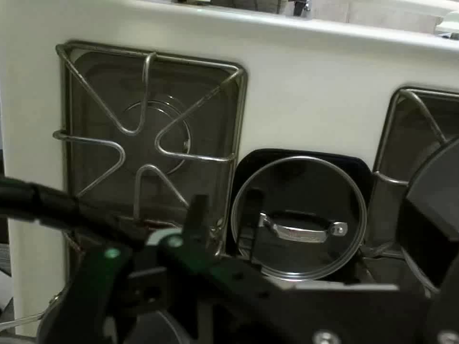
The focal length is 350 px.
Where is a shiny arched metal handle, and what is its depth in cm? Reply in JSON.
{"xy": [289, 233], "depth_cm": 40.5}
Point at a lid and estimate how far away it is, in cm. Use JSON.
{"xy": [298, 210], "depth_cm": 44.2}
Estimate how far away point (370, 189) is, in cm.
43.3
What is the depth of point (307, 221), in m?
0.440
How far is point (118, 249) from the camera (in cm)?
10.9
